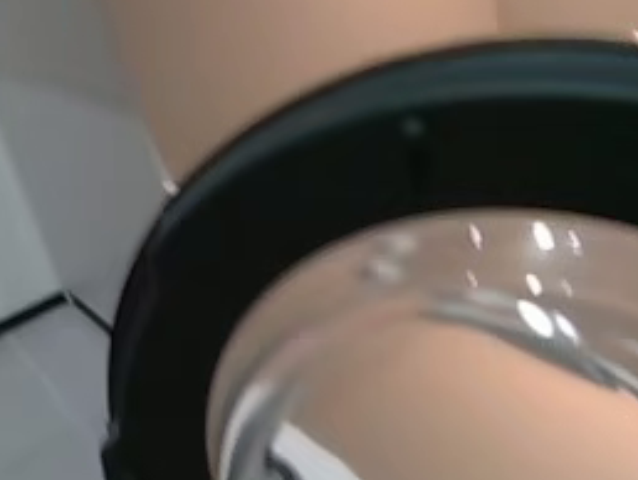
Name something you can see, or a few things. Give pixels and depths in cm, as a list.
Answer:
- open porthole door (545, 404): 35.0 cm

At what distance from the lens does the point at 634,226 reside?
348mm

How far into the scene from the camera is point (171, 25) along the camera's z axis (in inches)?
39.08

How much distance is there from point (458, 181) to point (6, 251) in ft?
5.16

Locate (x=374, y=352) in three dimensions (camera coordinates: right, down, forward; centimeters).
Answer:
(2.0, 4.1, 36.7)

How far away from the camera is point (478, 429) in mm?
359

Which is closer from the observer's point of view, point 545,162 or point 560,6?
point 545,162

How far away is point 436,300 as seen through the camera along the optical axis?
14.24 inches

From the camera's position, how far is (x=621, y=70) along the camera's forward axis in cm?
33.8

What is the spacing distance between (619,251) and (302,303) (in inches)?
4.79

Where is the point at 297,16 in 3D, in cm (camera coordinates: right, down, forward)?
(-2.4, -25.0, 107.2)

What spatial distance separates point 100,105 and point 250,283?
77.6cm

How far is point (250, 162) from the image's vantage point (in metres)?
0.39

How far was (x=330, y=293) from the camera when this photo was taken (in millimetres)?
388

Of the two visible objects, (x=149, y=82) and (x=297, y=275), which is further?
(x=149, y=82)

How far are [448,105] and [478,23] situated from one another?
2.958ft

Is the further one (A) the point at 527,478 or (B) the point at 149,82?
(B) the point at 149,82

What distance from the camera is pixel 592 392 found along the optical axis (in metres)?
0.35
